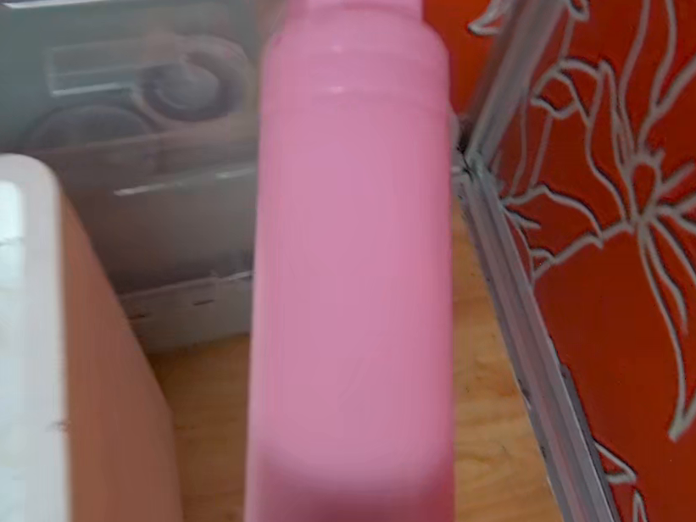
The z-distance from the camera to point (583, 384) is 53.5 centimeters.
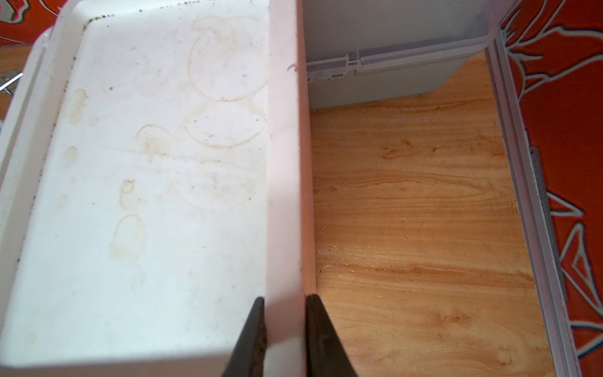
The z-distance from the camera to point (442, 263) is 33.4 centimeters.
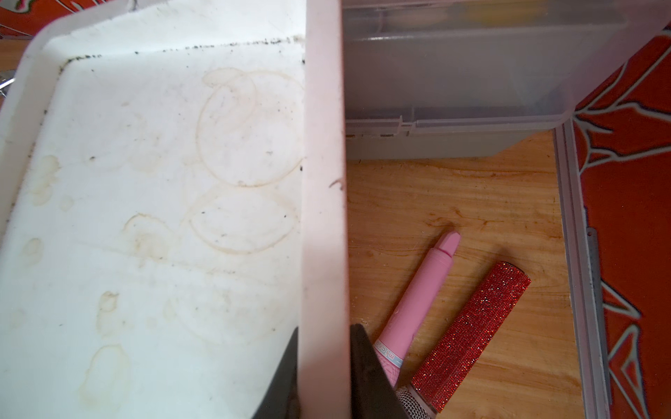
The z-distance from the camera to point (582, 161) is 38.3 centimeters.
